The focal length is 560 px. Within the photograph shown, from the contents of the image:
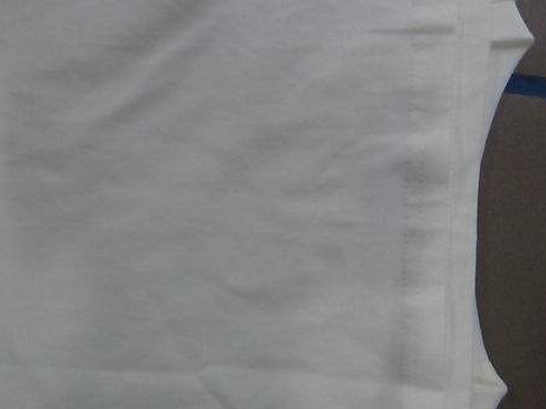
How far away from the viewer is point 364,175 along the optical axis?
0.859 feet

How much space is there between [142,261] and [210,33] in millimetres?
113

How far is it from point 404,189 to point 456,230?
3.1 centimetres

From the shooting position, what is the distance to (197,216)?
0.866ft

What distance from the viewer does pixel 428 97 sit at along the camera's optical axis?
0.267 meters

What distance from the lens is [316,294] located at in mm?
263

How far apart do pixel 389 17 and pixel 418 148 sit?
66 millimetres

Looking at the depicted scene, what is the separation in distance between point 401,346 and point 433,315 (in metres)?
0.020

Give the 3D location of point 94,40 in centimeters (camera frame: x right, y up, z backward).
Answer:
(-8.6, 7.9, -27.0)

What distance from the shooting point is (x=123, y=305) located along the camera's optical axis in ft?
0.872

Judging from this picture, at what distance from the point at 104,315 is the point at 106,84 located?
109mm

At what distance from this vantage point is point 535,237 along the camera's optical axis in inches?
10.57

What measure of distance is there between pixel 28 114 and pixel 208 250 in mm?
108

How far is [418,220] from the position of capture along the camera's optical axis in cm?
26.0

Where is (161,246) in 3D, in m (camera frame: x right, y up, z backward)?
(-0.052, -0.019, -0.264)

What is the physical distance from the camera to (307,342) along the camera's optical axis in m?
0.264

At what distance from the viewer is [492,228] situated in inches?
10.58

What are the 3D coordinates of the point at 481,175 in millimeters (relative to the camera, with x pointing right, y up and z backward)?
(100, 14, -271)
